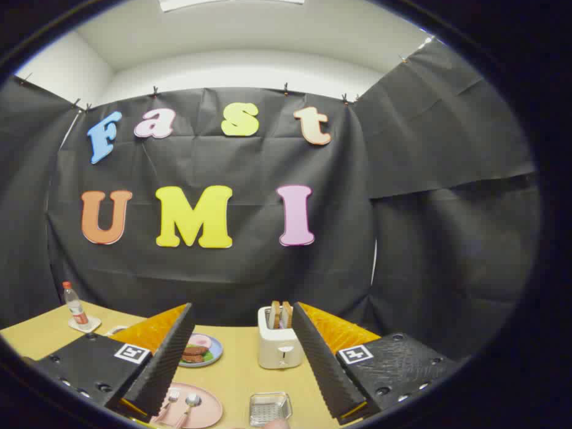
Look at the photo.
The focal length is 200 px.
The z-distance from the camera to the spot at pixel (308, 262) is 861 millimetres.
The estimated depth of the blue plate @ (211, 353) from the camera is 433 millimetres.
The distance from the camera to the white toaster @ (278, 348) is 374 millimetres.
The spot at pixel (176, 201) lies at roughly 749 millimetres from the camera.
